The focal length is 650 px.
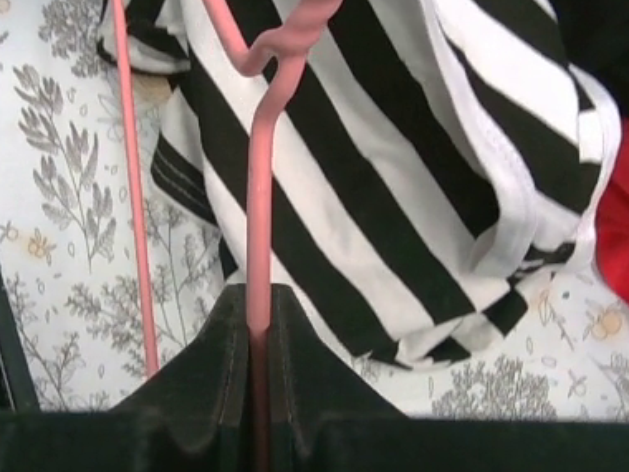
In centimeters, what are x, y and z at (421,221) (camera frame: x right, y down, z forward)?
(4.4, -0.6, 27.6)

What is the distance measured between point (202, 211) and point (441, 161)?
11.4 centimetres

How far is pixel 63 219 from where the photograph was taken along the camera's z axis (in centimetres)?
31.3

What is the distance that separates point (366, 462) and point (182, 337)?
0.955 feet

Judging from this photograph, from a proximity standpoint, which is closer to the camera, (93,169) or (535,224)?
(535,224)

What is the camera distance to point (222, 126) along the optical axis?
9.83 inches

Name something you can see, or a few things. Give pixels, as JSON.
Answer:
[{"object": "hanger", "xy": [254, 211]}]

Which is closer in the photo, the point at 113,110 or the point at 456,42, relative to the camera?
the point at 456,42

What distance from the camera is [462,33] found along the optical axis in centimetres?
22.8

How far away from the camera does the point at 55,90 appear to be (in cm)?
31.9

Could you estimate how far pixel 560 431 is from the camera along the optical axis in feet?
0.114

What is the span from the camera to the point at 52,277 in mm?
310

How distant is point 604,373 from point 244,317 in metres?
0.267

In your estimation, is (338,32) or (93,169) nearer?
(338,32)

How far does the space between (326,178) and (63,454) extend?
23.2 cm

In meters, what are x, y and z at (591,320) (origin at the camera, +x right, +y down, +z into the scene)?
(0.137, 0.042, 0.333)

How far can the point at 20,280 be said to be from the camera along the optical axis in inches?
12.15

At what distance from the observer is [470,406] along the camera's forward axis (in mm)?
323
